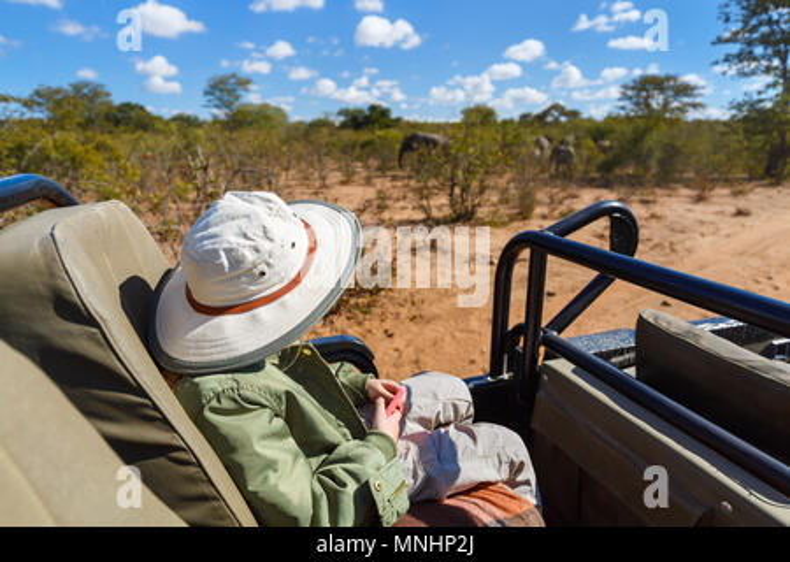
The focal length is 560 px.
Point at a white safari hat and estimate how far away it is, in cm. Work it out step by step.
Position in the image: (251, 281)
Endpoints: (153, 353), (348, 211)
Span in the image = sqrt((348 - 153)^2 + (353 - 211)^2) = 241 px
True span ≈ 33.1 cm
Depth = focal length * true span / span in the image = 560 * 33.1 / 241 = 76.9 cm
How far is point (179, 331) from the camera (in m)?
0.750
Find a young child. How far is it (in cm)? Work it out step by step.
Position in the image: (294, 389)
Endpoints: (185, 237), (532, 501)
Span in the image = sqrt((532 - 185)^2 + (501 - 237)^2) = 436 px
True span ≈ 61.1 cm
Depth = focal length * true span / span in the image = 560 * 61.1 / 436 = 78.5 cm
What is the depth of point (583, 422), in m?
0.946
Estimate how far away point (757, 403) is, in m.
0.798
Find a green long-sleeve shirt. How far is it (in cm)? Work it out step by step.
Position in the image: (299, 441)
Endpoints: (185, 378), (402, 513)
Span in the image = sqrt((402 - 185)^2 + (513 - 378)^2) = 256 px
True span ≈ 35.3 cm
Depth = focal length * true span / span in the image = 560 * 35.3 / 256 = 77.2 cm
